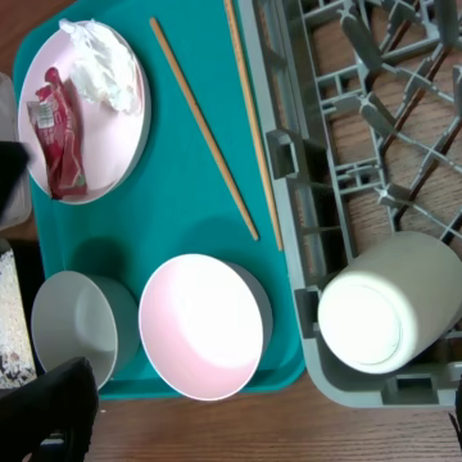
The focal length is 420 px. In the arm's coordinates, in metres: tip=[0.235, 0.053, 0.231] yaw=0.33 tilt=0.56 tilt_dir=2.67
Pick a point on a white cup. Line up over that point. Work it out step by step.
White cup: pixel (397, 297)
Going straight down, the gripper lands at: (375, 290)
Gap right in the picture ≈ 0.011 m
Gap up in the picture ≈ -0.003 m
Picture right, in the arm's axes = (cos(yaw), sin(yaw)) = (cos(0.33), sin(0.33)) = (0.946, 0.324)
Picture up, in the arm's axes = (-sin(yaw), cos(yaw)) = (-0.324, 0.946)
Move = gap right × picture right + gap up × picture up = 0.011 × (0.946, 0.324) + (-0.003) × (-0.324, 0.946) = (0.011, 0.001) m
Target = tip + move = (0.235, 0.053) + (0.011, 0.001) = (0.246, 0.054) m
Length of the move = √(0.011² + 0.001²) = 0.011 m
Already lined up (within 0.02 m)? 0.011 < 0.02, so yes
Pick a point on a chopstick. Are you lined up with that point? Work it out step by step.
Chopstick: pixel (154, 23)
Going straight down, the gripper lands at: (375, 290)
Gap right in the picture ≈ -0.235 m
Gap up in the picture ≈ 0.222 m
Picture right, in the arm's axes = (cos(yaw), sin(yaw)) = (cos(0.33), sin(0.33)) = (0.946, 0.324)
Picture up, in the arm's axes = (-sin(yaw), cos(yaw)) = (-0.324, 0.946)
Move = gap right × picture right + gap up × picture up = -0.235 × (0.946, 0.324) + 0.222 × (-0.324, 0.946) = (-0.294, 0.134) m
Target = tip + move = (0.235, 0.053) + (-0.294, 0.134) = (-0.059, 0.187) m
Length of the move = √((-0.294)² + 0.134²) = 0.323 m
Lined up (within 0.02 m)? 0.323 ≥ 0.02, so no
